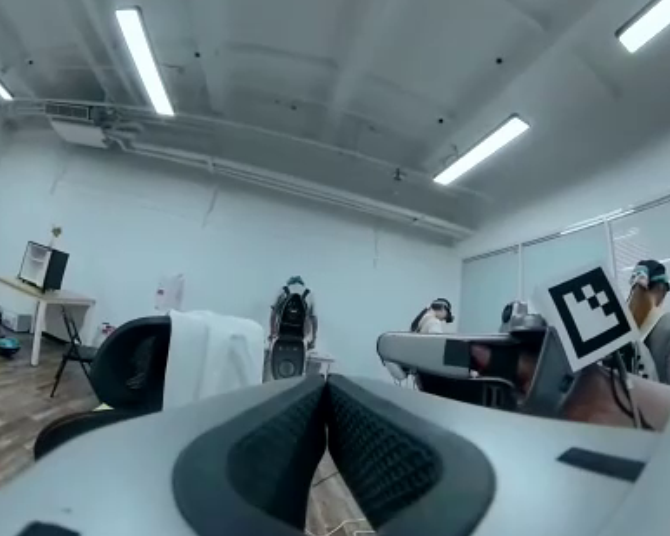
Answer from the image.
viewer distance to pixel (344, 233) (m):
4.06
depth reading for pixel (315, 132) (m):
3.78
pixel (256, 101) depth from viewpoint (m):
3.21
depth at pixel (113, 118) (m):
2.65
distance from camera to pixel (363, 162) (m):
4.16
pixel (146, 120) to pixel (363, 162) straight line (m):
3.49
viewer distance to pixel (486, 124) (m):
2.87
